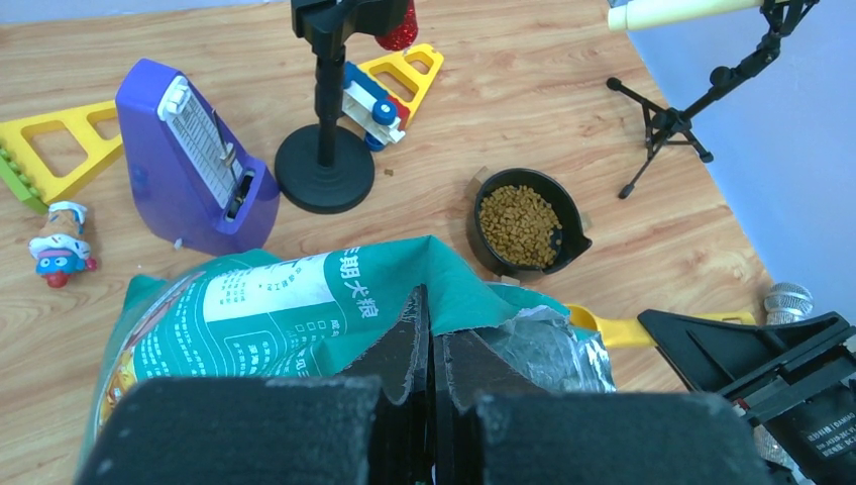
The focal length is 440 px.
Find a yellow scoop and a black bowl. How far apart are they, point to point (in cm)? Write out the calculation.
Yellow scoop: pixel (622, 332), depth: about 35.4 cm
Black bowl: pixel (515, 177), depth: about 50.6 cm
Gap in the image plane: about 16.2 cm
Depth gap = 50.6 - 35.4 = 15.2 cm
Straight-line distance = sqrt(gap in the image plane^2 + depth gap^2) = sqrt(16.2^2 + 15.2^2) = 22.2 cm
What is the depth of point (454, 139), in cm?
55.5
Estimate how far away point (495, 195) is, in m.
0.506
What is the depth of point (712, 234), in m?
0.609
